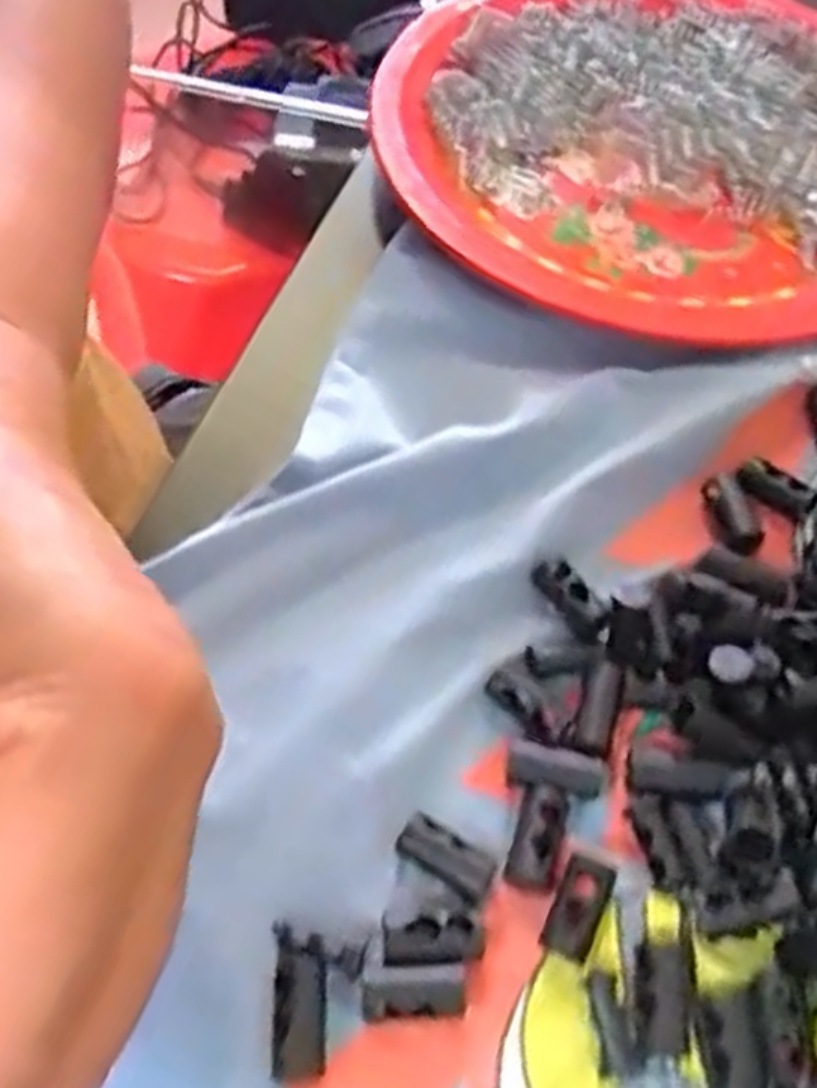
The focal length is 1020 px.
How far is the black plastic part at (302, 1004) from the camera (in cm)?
17.7
